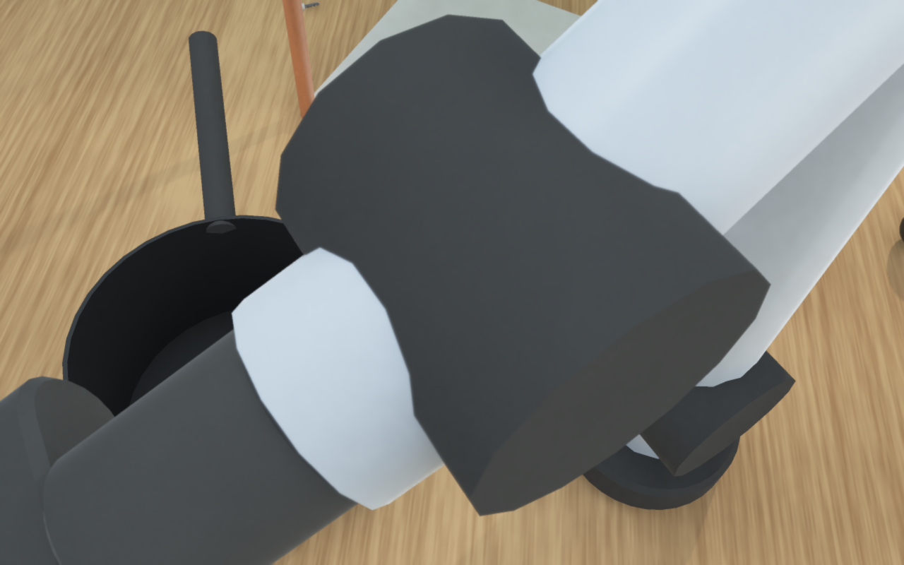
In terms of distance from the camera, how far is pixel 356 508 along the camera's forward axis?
58.2 cm

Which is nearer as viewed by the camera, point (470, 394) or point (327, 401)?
point (470, 394)

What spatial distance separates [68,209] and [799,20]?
2.196 ft

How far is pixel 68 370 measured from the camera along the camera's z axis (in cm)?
51.0

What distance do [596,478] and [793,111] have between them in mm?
417

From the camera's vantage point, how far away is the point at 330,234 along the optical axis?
21.7 centimetres

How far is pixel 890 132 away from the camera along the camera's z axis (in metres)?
0.313

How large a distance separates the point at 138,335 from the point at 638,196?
0.500 m

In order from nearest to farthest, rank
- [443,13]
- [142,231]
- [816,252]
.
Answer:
1. [816,252]
2. [142,231]
3. [443,13]

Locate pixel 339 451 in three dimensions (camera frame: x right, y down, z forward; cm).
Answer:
(-2.9, 4.3, 20.9)

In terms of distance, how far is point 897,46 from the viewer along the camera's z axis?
0.216 metres

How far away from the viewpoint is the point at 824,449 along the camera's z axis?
62.0cm

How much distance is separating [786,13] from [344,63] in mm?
656

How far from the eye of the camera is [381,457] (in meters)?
0.212

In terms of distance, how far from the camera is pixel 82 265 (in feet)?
2.260

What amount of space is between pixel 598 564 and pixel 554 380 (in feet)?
1.437

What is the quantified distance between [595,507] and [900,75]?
1.258 ft

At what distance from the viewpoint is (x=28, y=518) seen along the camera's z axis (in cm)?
23.6

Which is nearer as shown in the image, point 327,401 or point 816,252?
point 327,401

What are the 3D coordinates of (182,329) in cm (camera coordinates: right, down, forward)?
(-21.3, 3.7, 64.9)

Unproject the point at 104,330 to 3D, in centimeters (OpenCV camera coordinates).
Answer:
(-23.9, 3.3, 56.2)

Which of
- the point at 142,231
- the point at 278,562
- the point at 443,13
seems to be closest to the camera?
the point at 278,562

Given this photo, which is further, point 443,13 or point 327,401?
point 443,13
